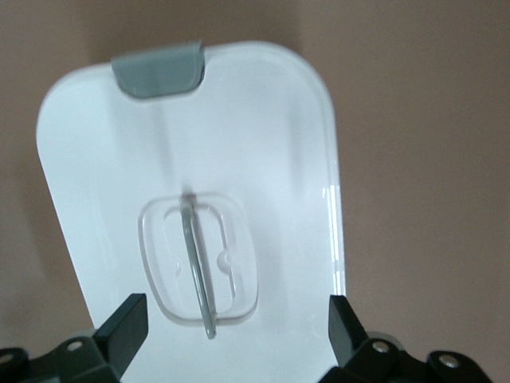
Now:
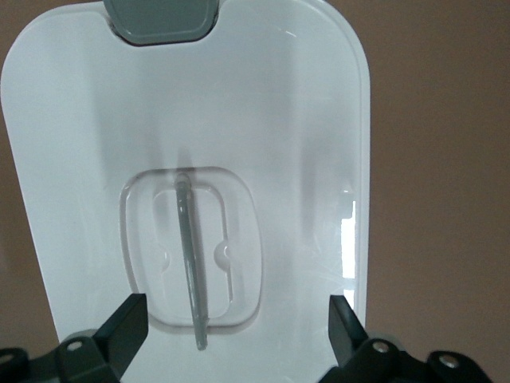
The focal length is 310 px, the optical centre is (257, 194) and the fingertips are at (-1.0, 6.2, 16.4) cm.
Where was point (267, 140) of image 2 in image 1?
[252, 168]
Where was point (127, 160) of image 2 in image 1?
[140, 190]
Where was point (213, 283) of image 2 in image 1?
[218, 284]
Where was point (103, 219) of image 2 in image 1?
[125, 238]
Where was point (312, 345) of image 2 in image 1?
[304, 330]
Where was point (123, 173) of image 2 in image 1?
[138, 201]
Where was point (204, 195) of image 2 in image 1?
[205, 214]
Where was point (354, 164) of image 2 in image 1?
[324, 183]
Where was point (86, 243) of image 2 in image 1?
[113, 257]
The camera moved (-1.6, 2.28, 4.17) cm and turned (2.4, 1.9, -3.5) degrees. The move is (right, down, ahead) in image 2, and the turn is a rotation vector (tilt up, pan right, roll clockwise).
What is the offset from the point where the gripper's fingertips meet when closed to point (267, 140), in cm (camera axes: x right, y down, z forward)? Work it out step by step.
In image 1: (252, 168)
Lens distortion: small
Corrected for the turn = (252, 168) rotated by (-2.4, -1.9, 3.5) degrees = (243, 180)
Parallax in y = 180 − 140 = 40 px
Pixels from centre = 180 − 194 = -14 px
Depth = (focal length × move down − pixels from centre × move ahead) / parallax = (310 × 2.28 − (-14) × 4.17) / 40 = (706.8 − (-58.38)) / 40 = 765.18 / 40 = 19.1 cm
Right of the camera = (x − centre x) × depth / focal length = (267 − 257) × 19.1 / 310 = 0.6 cm
Down from the camera = (y − centre y) × depth / focal length = (140 − 194) × 19.1 / 310 = -3.3 cm
From the fingertips = (right, down, depth) − fingertips = (0.6, -3.3, 19.1) − (-1.0, 6.2, 16.4) = (1.6, -9.5, 2.7) cm
Would closing now pinch that exact spot? no
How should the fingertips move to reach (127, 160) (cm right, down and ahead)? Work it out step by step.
In image 1: (140, 190)
Lens distortion: small
Corrected for the turn = (140, 190) rotated by (-2.4, -1.9, 3.5) degrees = (128, 195)
Parallax in y = 195 − 160 = 35 px
Pixels from centre = 195 − 194 = 1 px
Depth = (focal length × move down − pixels from centre × move ahead) / parallax = (310 × 2.28 − 1 × 4.17) / 35 = (706.8 − 4.17) / 35 = 702.63 / 35 = 20.1 cm
Right of the camera = (x − centre x) × depth / focal length = (127 − 257) × 20.1 / 310 = -8.4 cm
Down from the camera = (y − centre y) × depth / focal length = (160 − 194) × 20.1 / 310 = -2.2 cm
From the fingertips = (right, down, depth) − fingertips = (-8.4, -2.2, 20.1) − (-1.0, 6.2, 16.4) = (-7.4, -8.4, 3.7) cm
Would closing now pinch that exact spot? no
